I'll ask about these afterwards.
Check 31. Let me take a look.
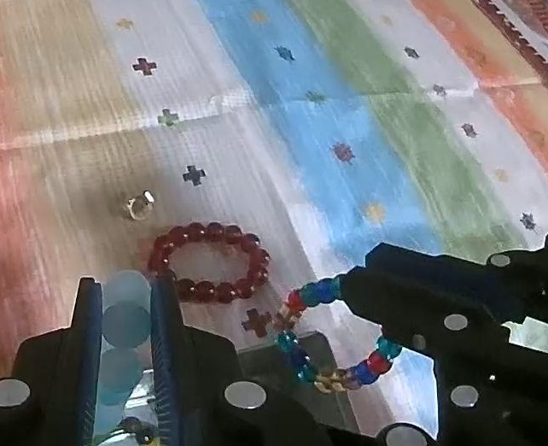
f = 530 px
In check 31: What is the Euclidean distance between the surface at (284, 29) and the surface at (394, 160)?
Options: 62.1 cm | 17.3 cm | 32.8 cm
17.3 cm

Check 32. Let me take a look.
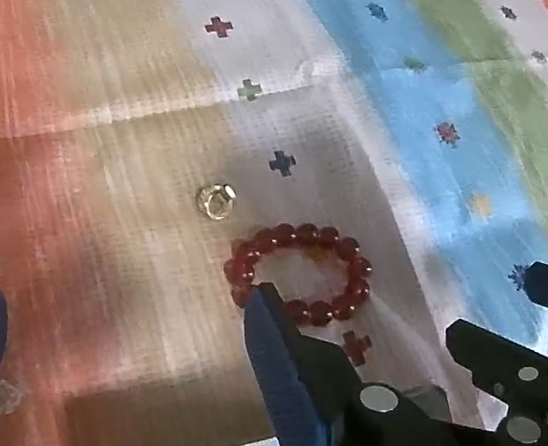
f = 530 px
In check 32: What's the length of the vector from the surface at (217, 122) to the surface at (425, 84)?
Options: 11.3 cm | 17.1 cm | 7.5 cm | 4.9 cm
17.1 cm

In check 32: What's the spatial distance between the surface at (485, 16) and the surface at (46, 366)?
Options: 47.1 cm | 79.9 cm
47.1 cm

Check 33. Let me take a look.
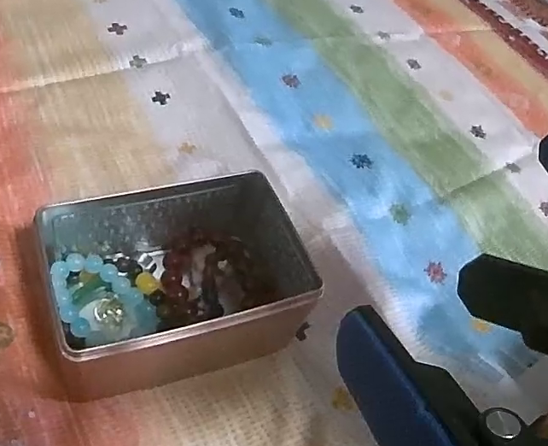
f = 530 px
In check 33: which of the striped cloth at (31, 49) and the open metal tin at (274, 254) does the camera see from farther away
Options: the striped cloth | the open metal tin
the striped cloth

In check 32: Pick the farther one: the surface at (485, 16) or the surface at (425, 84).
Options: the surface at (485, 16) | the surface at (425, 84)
the surface at (485, 16)

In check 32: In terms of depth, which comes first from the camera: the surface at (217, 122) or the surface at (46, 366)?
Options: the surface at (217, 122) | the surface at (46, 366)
the surface at (46, 366)

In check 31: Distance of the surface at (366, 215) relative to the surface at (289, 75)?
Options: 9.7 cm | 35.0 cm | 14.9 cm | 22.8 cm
14.9 cm

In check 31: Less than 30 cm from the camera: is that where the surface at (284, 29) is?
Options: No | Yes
No

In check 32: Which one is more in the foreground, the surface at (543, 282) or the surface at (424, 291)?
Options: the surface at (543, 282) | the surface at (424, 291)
the surface at (543, 282)

